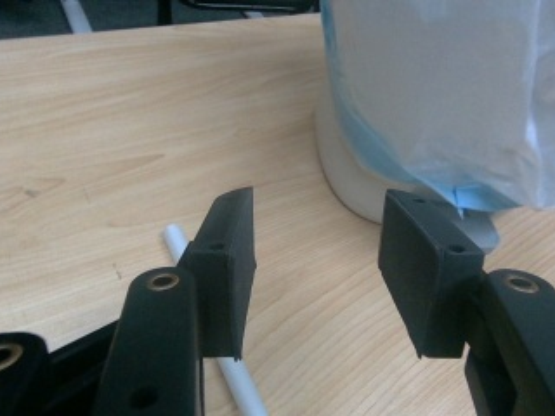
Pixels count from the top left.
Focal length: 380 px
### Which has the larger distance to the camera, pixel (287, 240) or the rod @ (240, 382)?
pixel (287, 240)

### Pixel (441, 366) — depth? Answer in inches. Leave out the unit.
8.9

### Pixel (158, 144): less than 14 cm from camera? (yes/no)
no

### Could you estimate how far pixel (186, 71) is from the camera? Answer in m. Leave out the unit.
0.376

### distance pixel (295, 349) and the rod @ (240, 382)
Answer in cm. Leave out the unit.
3.8

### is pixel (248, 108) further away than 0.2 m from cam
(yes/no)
yes

